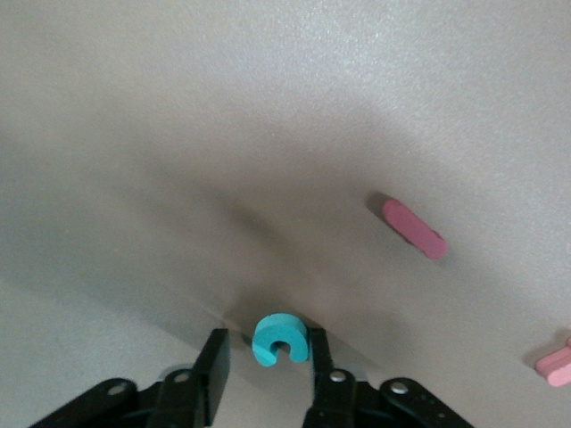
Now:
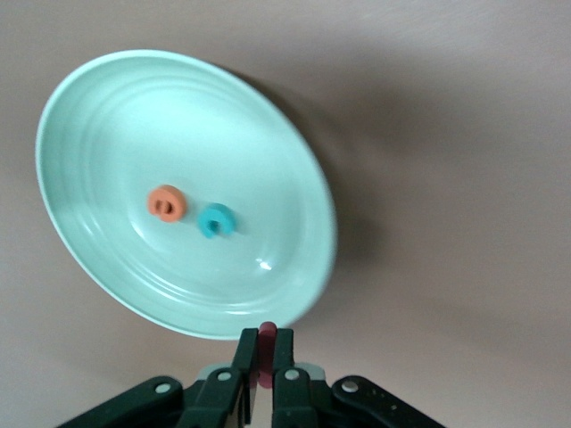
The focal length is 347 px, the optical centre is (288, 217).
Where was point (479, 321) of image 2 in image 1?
[41, 113]
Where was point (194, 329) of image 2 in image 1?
out of view
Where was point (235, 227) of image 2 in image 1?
out of view
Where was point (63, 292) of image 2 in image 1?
out of view
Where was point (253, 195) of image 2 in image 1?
out of view
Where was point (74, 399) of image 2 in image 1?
out of view
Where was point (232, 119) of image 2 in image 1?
out of view
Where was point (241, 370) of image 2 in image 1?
on the gripper
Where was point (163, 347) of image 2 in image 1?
out of view
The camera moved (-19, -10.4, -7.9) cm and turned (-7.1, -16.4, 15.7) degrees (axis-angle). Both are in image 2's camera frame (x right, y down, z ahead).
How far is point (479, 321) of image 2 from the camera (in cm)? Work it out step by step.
Same point in image 1: (41, 113)
Lens distortion: small
Corrected for the turn = (41, 113) rotated by (7.1, 16.4, -15.7) degrees = (141, 135)
Parallax in x = 141 - 479 = -338 px
Pixels from centre = 141 - 288 = -147 px
Depth = (focal length * move right - pixels from centre * move ahead) / parallax = (347 * (-19) - (-147) * (-7.9)) / (-338) = (-6593 - 1161.3) / (-338) = -7754.3 / (-338) = 22.9 cm
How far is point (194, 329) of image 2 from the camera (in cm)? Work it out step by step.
Same point in image 1: out of view, so can't triangulate
Depth ~ 26.0 cm
